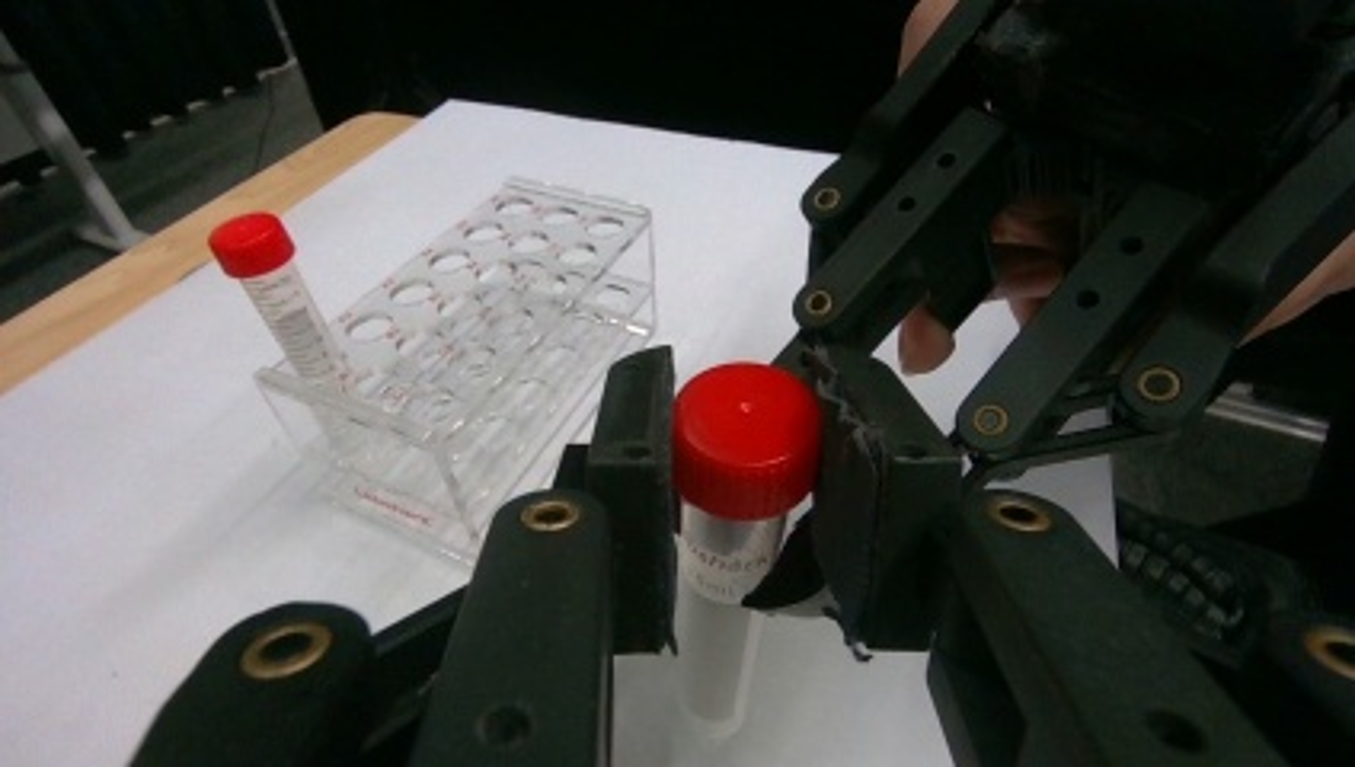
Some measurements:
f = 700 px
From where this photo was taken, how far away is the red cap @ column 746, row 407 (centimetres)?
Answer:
8.4 centimetres.
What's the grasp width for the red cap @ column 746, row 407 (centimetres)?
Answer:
Around 1.7 centimetres, I'd say.
